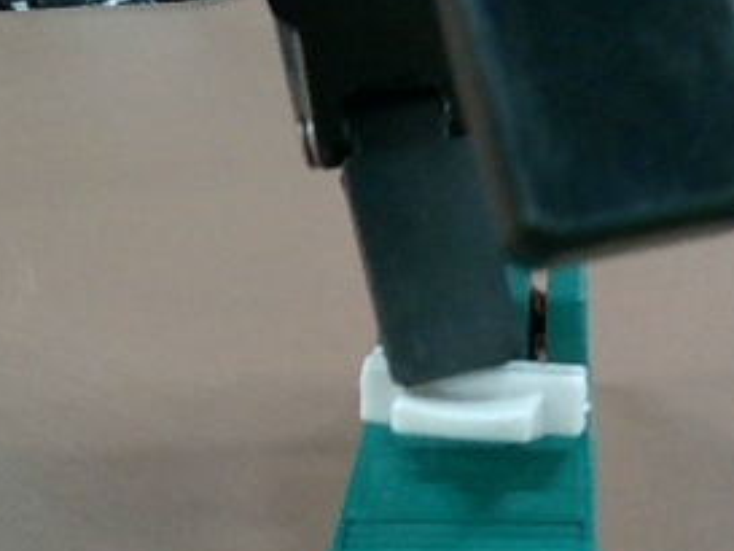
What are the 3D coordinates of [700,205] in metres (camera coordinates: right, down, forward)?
(0.032, -0.007, 0.098)

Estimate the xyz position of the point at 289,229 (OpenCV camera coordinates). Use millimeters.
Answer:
(-26, -15, 369)

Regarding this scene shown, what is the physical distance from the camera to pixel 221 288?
1.083 ft

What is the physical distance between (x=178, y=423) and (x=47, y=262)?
124 millimetres

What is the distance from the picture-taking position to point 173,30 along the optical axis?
0.670 meters

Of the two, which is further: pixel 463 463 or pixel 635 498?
pixel 635 498

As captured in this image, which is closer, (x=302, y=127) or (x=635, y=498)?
(x=302, y=127)

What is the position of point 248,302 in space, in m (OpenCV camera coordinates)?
(-0.035, 0.009, 0.320)

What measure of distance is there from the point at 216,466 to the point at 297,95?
104 mm

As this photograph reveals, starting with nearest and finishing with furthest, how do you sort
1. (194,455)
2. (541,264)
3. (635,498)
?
(541,264), (635,498), (194,455)

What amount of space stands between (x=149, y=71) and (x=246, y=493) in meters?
0.395

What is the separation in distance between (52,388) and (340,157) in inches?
5.74

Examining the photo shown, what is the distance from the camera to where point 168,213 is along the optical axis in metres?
0.392

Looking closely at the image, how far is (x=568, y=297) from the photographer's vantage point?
0.666 feet

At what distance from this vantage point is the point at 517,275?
0.199m

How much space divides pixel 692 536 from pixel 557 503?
4.9cm

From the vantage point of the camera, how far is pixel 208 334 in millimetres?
302

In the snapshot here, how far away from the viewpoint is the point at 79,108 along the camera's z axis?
0.529m

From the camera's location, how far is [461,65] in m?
0.101

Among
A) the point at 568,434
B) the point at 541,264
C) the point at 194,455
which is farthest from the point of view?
the point at 194,455

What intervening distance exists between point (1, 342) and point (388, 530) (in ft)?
0.593

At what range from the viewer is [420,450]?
18.6 centimetres
